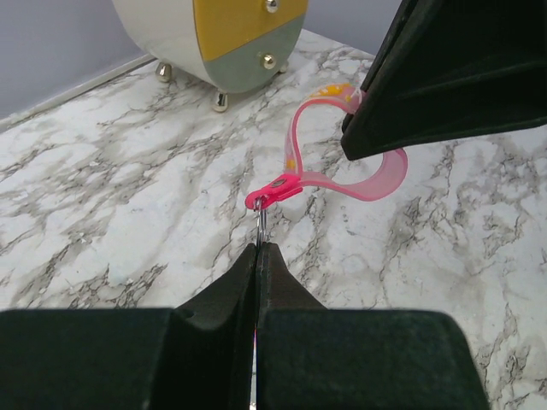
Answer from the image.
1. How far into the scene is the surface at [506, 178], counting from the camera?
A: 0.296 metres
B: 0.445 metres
B
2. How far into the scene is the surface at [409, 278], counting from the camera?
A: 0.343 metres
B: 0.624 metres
A
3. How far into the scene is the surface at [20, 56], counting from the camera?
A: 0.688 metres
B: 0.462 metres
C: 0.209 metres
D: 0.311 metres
B
